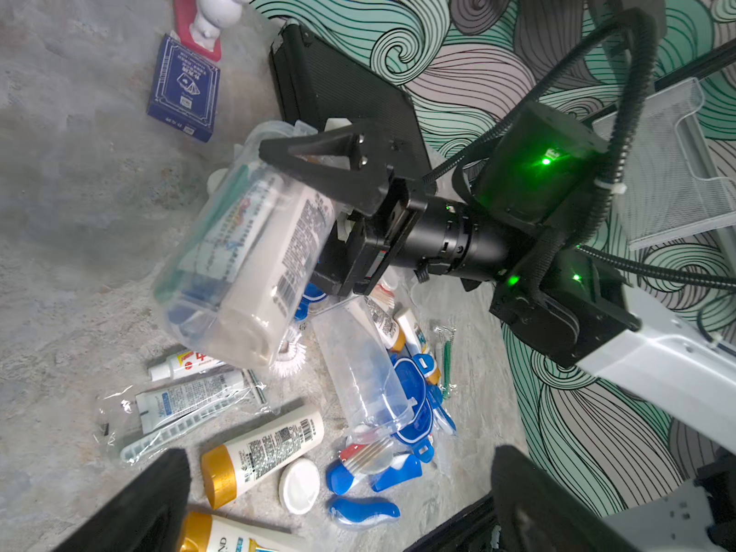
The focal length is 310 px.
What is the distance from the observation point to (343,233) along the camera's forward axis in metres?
0.23

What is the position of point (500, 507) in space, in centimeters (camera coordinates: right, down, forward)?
(3.7, 6.2, 9.1)

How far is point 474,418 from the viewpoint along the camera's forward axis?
59.4 centimetres

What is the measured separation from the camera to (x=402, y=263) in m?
0.23

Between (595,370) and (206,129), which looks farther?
(206,129)

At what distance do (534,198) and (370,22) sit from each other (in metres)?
0.47

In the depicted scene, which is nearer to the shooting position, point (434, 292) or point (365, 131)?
point (365, 131)

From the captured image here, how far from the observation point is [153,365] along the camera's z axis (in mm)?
242

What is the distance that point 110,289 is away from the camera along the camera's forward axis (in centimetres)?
23.1

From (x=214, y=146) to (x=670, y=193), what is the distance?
0.84m

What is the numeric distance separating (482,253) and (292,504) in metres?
0.28

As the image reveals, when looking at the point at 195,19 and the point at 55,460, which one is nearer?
the point at 55,460

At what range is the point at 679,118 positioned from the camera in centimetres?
67.7

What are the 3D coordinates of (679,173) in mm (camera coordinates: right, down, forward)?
(603, -188, 671)

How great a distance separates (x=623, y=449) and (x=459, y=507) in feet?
1.45

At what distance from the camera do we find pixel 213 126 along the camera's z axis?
320mm

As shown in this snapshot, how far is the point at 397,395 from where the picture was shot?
1.168ft
